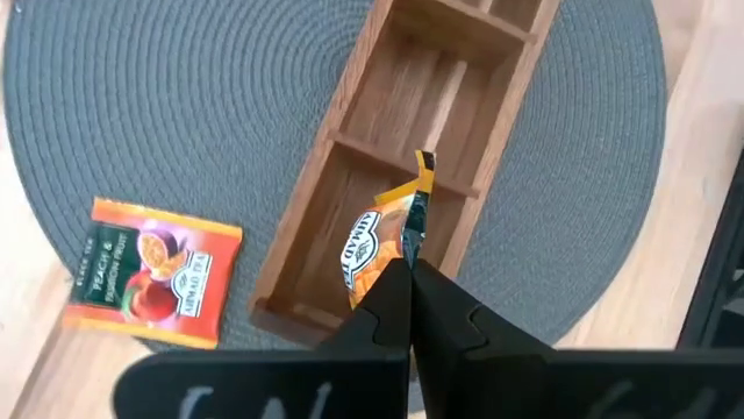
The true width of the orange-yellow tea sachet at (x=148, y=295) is 76 millimeters.
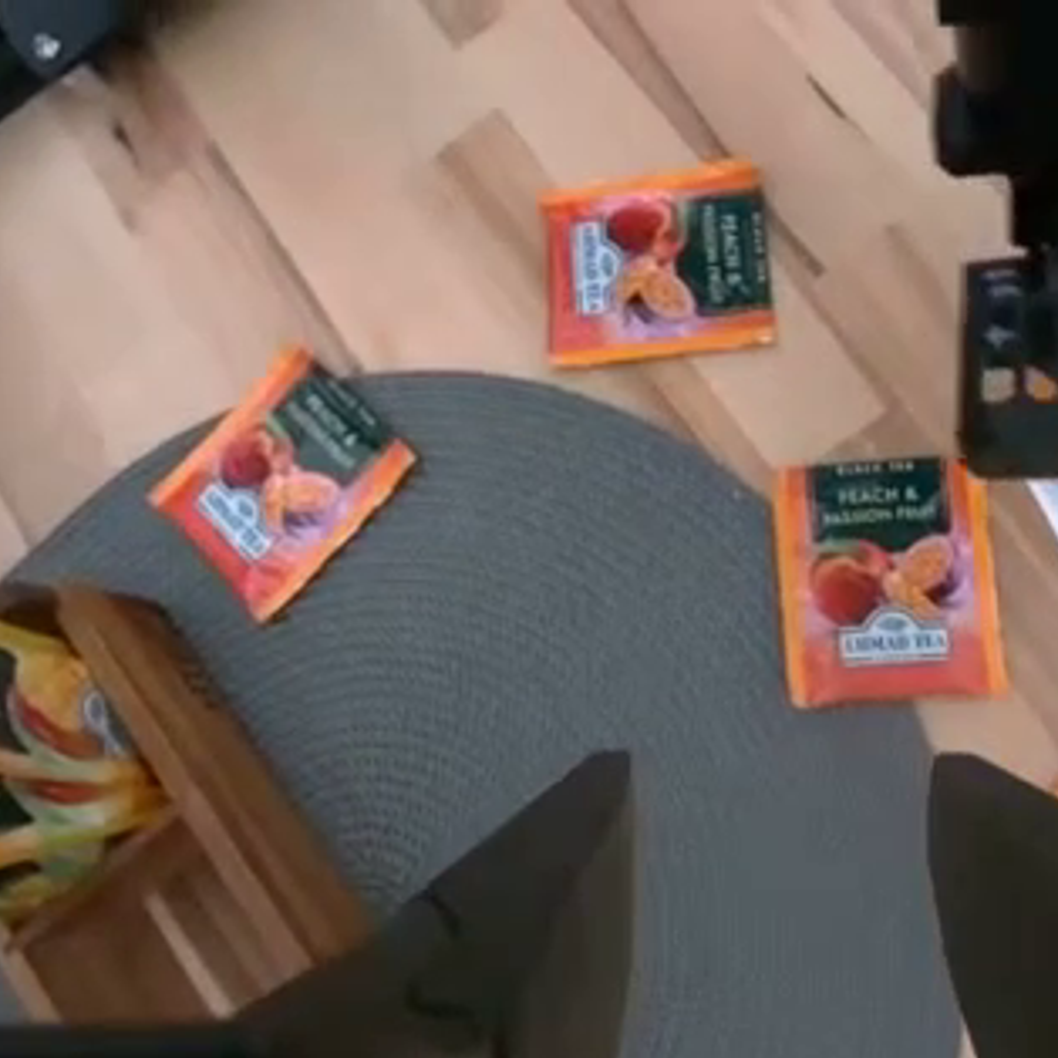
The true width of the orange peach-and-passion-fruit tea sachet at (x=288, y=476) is 75 millimeters.
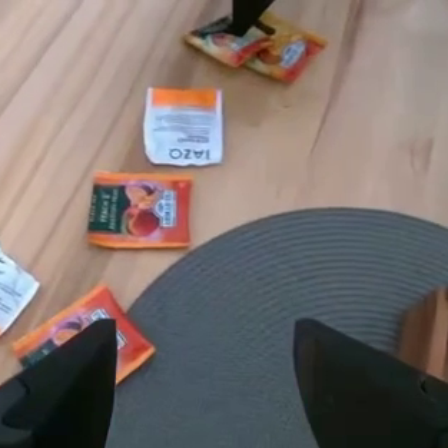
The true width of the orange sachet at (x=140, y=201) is 74 millimeters.
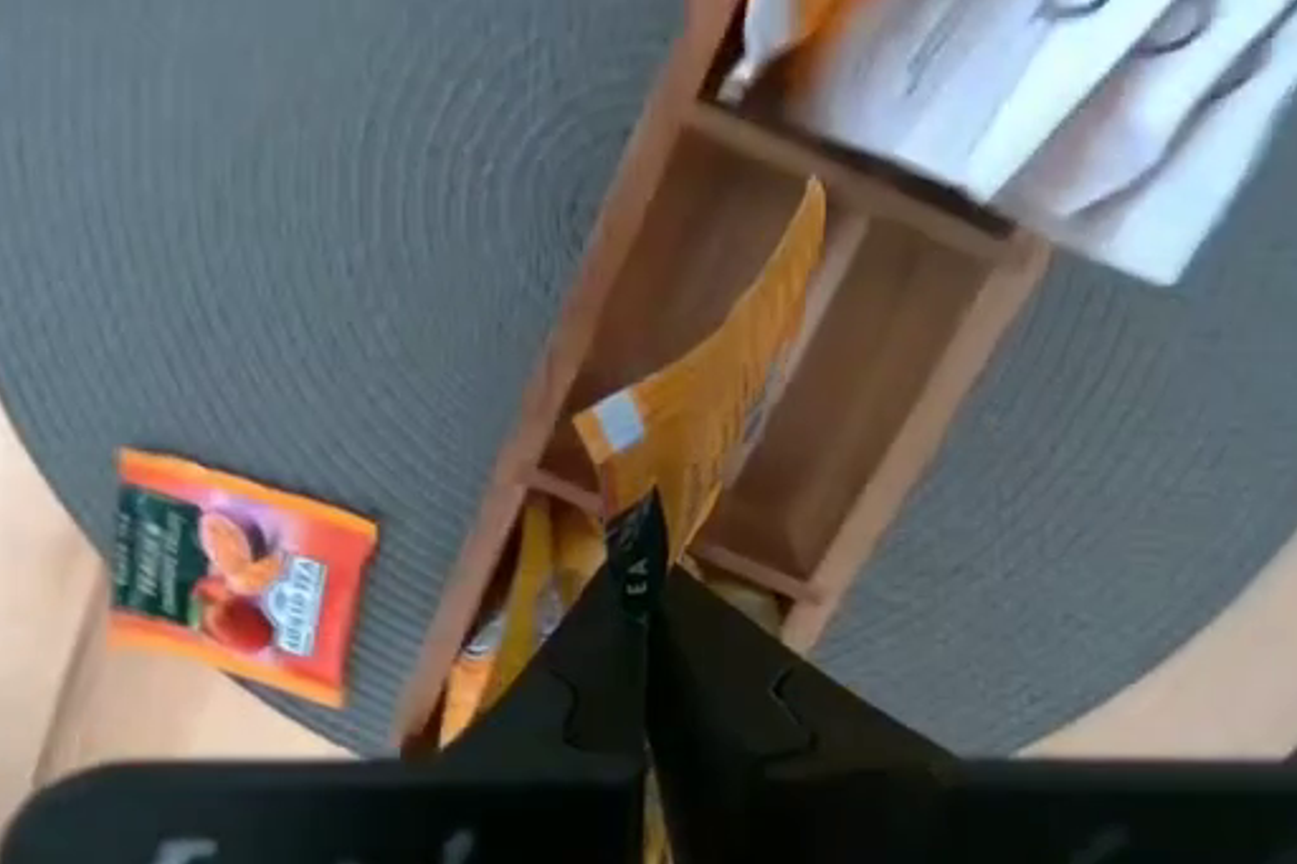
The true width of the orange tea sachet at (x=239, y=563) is 74 millimeters.
